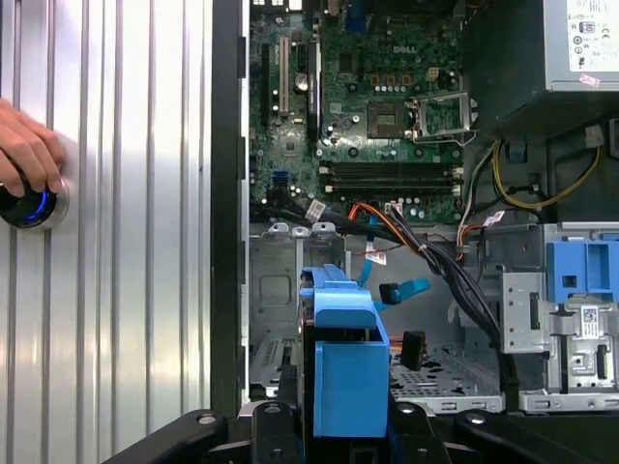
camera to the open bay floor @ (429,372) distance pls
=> 37.5cm
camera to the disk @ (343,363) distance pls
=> 10.7cm
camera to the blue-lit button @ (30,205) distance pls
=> 40.6cm
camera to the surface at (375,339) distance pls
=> 11.5cm
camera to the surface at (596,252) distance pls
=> 28.4cm
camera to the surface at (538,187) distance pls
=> 44.6cm
